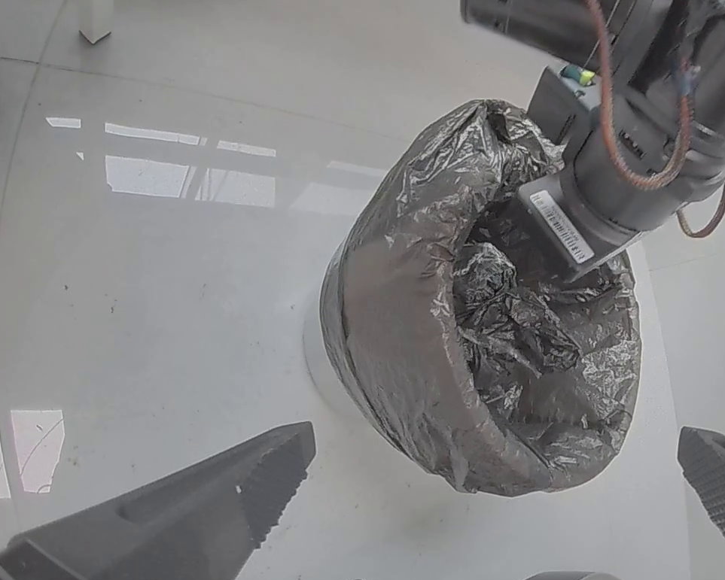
**Question:** Which of point (x=233, y=271) and point (x=372, y=258) is the camera farther from? Answer in JSON.
**Answer:** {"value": "point (x=233, y=271)"}

**Question:** Find the distance between point (x=626, y=144) and the camera. Use m. Answer in JSON.
**Answer:** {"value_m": 0.127}

**Question:** In this picture, how far from the camera is point (x=150, y=291)? Use m. Answer in JSON.
**Answer:** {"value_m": 0.345}

**Question:** how far is point (x=372, y=258) from point (x=626, y=144) in real life
Use m. Answer in JSON.
**Answer:** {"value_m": 0.138}

**Question:** How much greater is the camera distance to point (x=404, y=548) than to point (x=625, y=198)? Use m. Answer in JSON.
**Answer:** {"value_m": 0.266}

